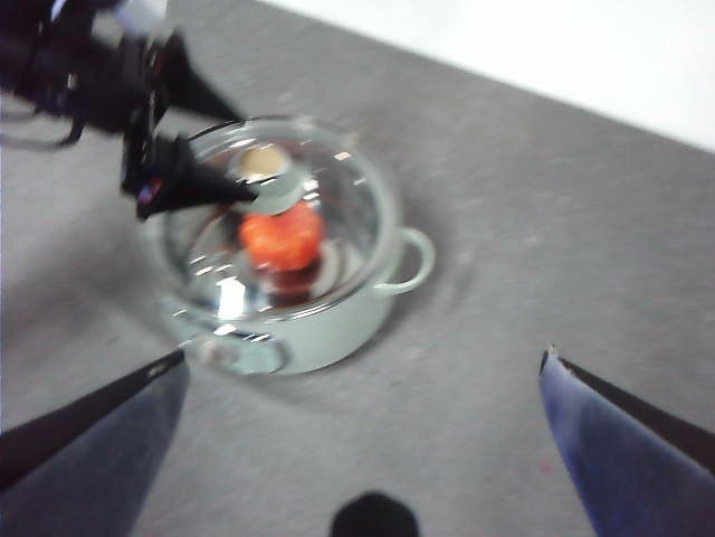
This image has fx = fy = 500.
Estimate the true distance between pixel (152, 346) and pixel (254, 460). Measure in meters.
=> ~0.165 m
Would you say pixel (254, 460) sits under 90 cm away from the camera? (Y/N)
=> Y
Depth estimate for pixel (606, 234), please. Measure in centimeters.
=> ~63.6 cm
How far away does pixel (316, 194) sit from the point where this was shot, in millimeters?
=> ~564 mm
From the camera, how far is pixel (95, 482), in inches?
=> ~3.6 in
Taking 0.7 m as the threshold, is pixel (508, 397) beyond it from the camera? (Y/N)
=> N
